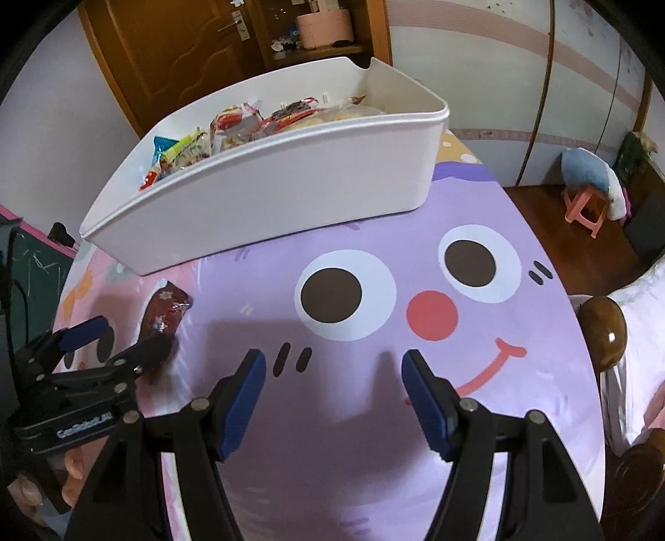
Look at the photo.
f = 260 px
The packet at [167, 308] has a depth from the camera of 165 mm.
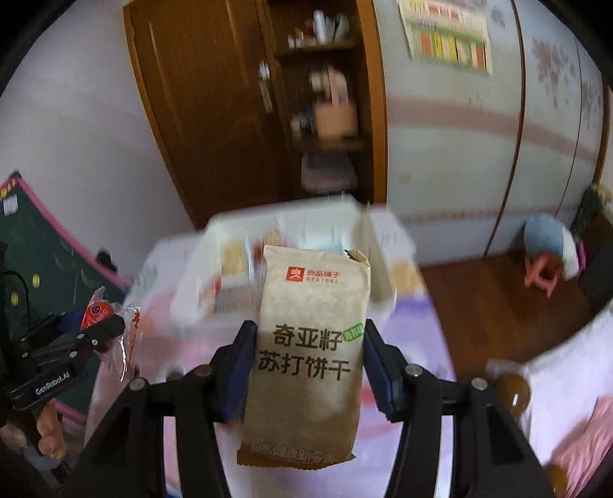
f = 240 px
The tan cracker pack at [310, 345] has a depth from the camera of 106 mm.
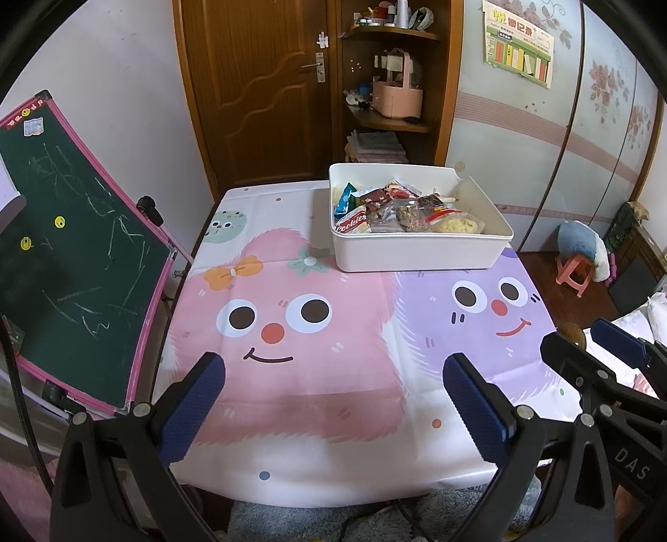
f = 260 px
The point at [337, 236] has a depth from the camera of 365 mm.
